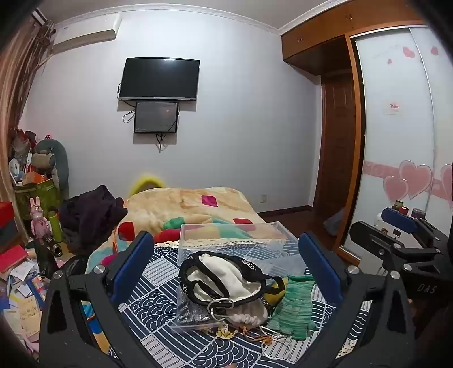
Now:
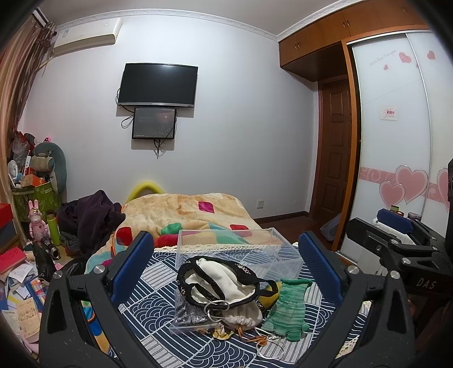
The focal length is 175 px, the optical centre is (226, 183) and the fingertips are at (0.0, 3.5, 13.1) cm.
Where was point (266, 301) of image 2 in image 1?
[272, 298]
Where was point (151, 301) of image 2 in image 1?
[153, 299]
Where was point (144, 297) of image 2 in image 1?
[145, 294]
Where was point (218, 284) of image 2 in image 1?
[222, 281]
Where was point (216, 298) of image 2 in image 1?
[219, 296]
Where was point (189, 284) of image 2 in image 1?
[192, 281]
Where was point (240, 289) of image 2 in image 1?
[245, 286]
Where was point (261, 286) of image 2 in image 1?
[267, 283]
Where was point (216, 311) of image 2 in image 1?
[219, 309]
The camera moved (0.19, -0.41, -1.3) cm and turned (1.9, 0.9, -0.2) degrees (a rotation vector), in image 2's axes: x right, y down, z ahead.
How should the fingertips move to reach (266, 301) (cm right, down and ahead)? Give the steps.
Match in image 1: (272, 298)
Lens distortion: too large to triangulate
Estimated depth ≈ 24.1 cm
Right of the camera ≈ 6.8 cm
Down from the camera ≈ 20.0 cm
From the fingertips = (right, down, depth) − fingertips = (6.8, 20.0, 24.1) − (0.0, 3.5, 13.1) = (6.8, 16.5, 11.0) cm
Between the fingers? no
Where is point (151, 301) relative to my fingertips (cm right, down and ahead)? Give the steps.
Match in image 1: (153, 299)
Lens distortion: too large to triangulate
Estimated depth ≈ 24.1 cm
Right of the camera ≈ -13.6 cm
Down from the camera ≈ 21.5 cm
From the fingertips = (right, down, depth) − fingertips = (-13.6, 21.5, 24.1) − (0.0, 3.5, 13.1) = (-13.6, 18.0, 11.0) cm
Between the fingers? no
